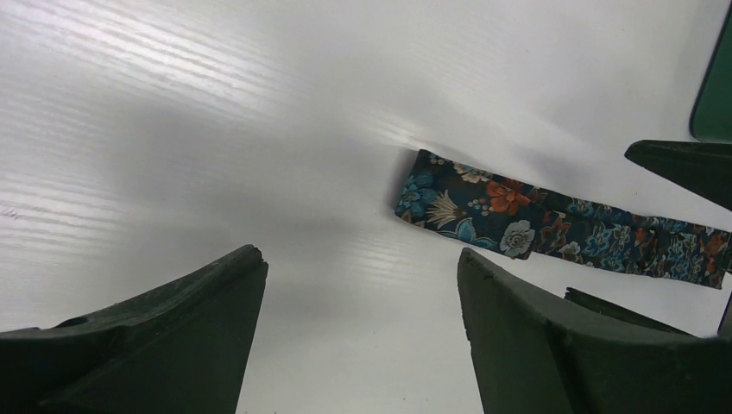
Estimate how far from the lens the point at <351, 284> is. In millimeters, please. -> Somewhere near 228 mm.
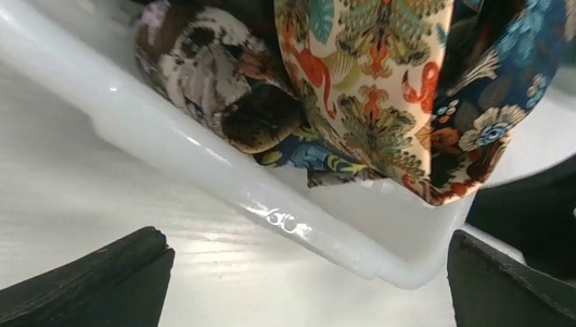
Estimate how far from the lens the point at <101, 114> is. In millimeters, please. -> Somewhere near 123 mm.
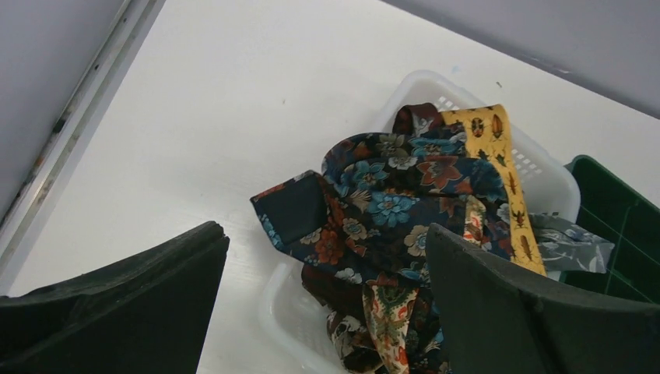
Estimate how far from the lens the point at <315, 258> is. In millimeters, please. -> Somewhere near 276 mm.
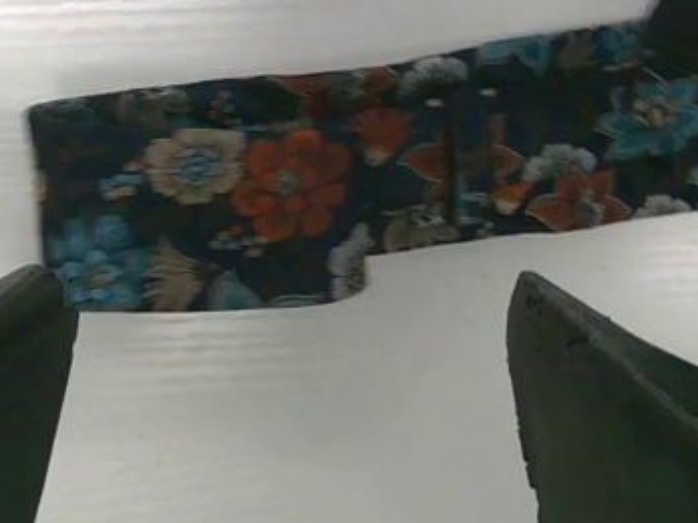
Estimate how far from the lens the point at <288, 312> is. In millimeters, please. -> Somewhere near 290 mm.
